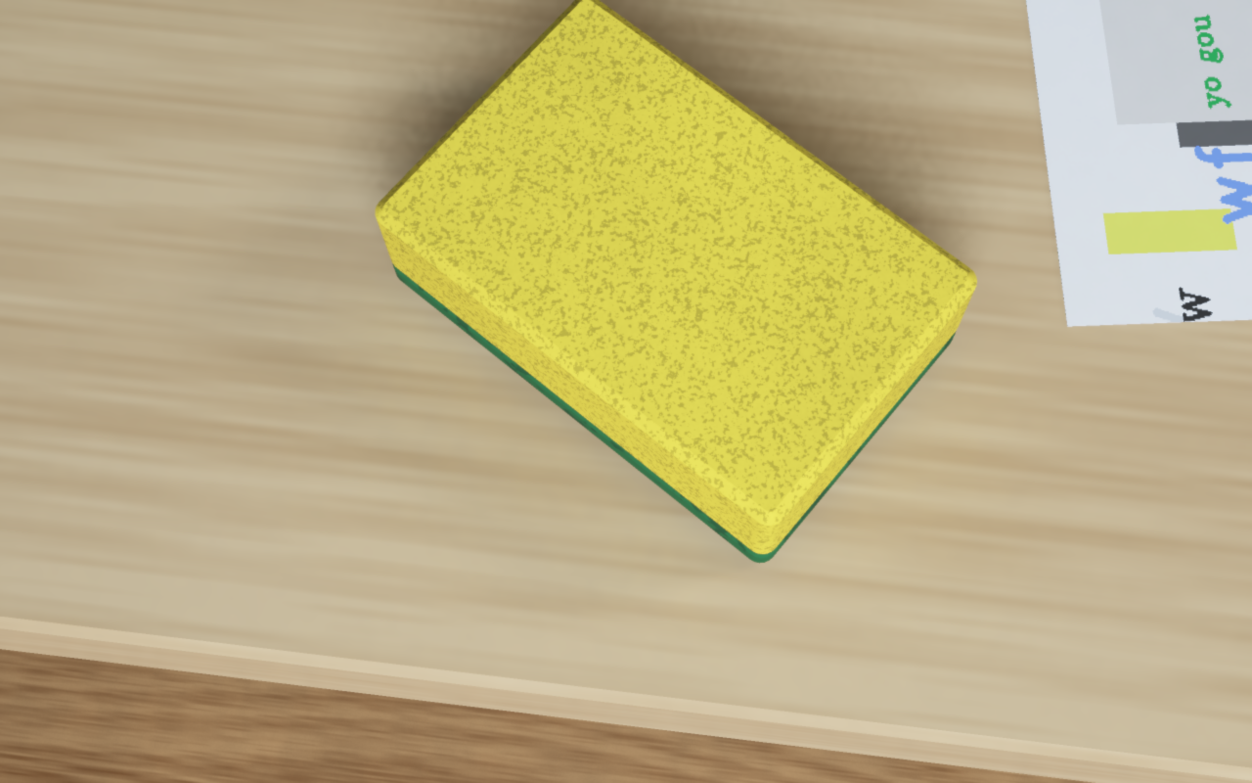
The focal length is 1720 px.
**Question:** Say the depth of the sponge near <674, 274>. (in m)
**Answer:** 0.318 meters

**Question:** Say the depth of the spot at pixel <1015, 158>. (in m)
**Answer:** 0.359 meters

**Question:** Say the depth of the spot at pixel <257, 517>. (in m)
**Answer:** 0.336 meters

